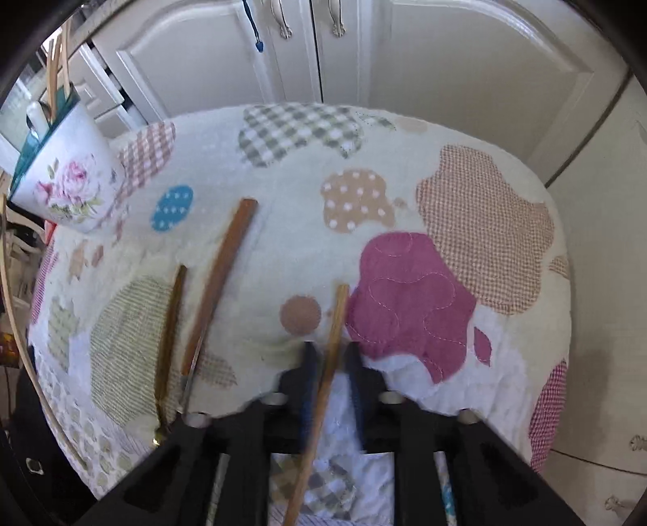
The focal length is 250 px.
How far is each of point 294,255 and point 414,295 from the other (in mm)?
71

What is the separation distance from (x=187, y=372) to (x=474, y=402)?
165mm

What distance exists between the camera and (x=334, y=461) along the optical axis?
0.355ft

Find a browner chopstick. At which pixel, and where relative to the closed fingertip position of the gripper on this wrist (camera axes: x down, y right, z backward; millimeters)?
[328,364], offset (3, 0, 6)

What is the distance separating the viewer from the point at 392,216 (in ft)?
0.471

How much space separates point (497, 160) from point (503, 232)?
0.238 ft

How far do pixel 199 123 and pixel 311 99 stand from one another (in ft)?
0.744

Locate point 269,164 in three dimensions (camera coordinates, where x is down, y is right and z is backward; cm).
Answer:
(-8.8, -4.1, -16.1)

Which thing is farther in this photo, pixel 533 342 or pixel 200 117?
pixel 200 117

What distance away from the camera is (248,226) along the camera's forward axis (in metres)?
0.148

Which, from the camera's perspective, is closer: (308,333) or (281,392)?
(281,392)

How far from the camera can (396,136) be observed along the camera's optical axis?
160 millimetres

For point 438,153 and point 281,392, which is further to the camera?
point 438,153

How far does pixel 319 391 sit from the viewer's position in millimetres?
119

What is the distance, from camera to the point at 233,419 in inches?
2.75

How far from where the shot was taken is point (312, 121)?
16.9 centimetres

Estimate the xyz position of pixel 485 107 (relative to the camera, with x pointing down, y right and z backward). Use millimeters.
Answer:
(-267, 235, -239)

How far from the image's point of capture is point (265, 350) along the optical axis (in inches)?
5.02
